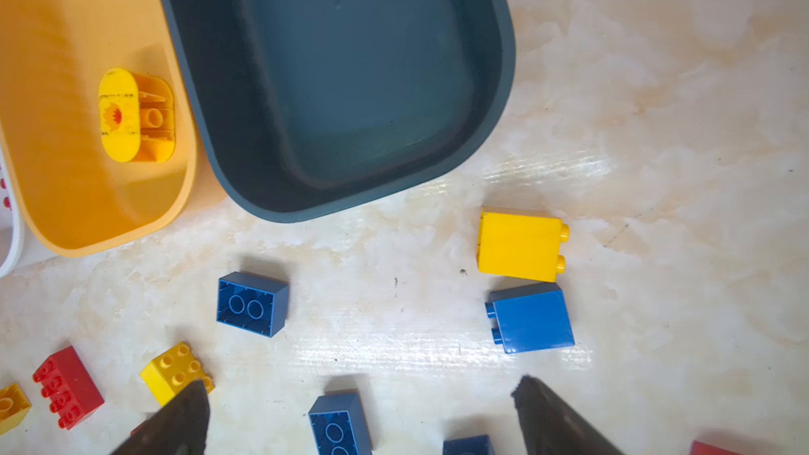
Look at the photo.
With the blue lego at column 336, row 414 as the reference, the blue brick at column 527, row 309 lies to the right in the picture.
Horizontally in the image, the yellow brick at column 520, row 239 is, relative to the blue lego at column 336, row 414, to the right.
Gripper direction (vertical, image) to get closer to the blue lego at column 336, row 414: down.
